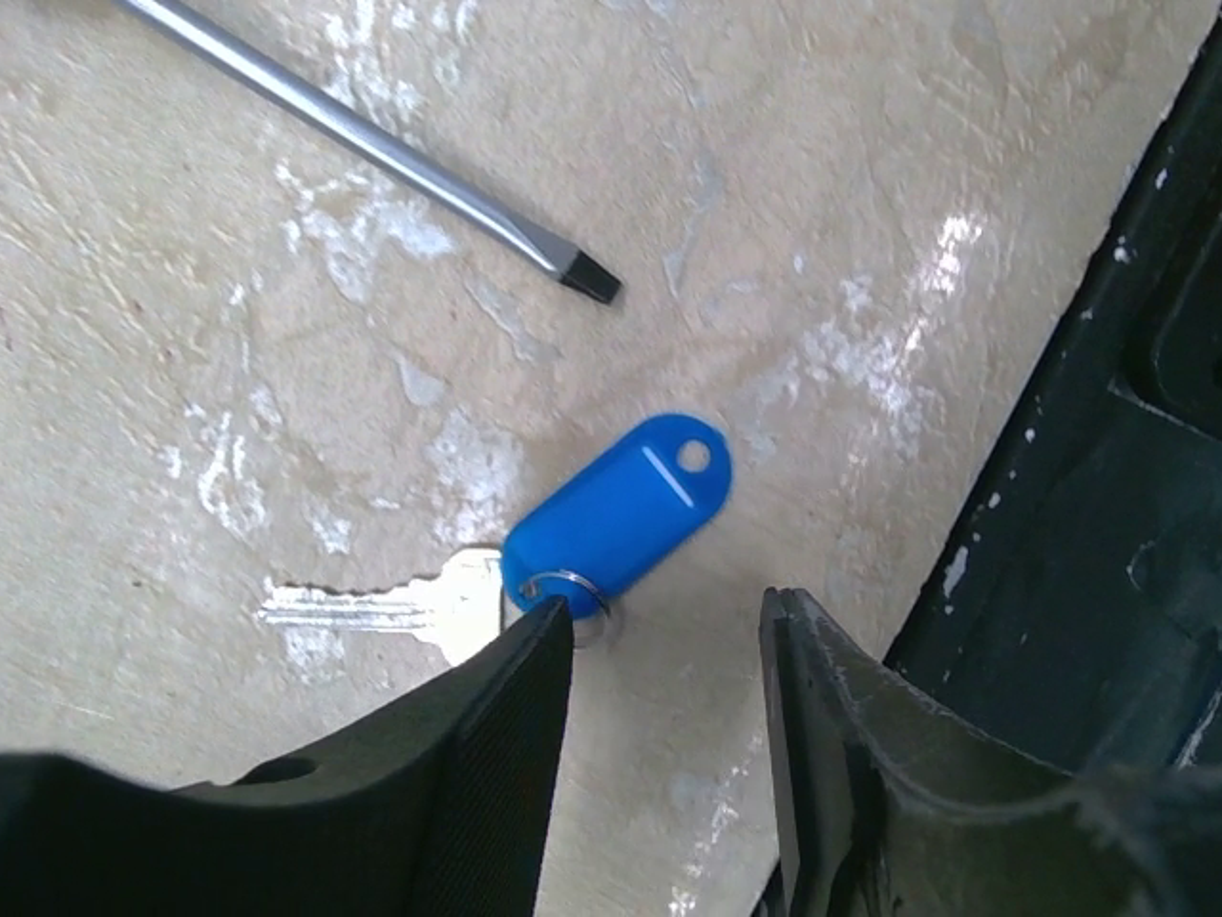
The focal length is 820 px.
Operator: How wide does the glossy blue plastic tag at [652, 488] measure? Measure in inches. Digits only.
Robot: 1
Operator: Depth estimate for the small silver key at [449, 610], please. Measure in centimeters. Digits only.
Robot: 16
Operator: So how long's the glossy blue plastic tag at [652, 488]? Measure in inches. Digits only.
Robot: 2
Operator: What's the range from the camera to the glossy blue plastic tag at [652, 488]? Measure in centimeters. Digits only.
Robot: 15
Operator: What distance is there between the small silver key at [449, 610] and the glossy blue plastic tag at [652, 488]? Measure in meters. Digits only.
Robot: 0.05
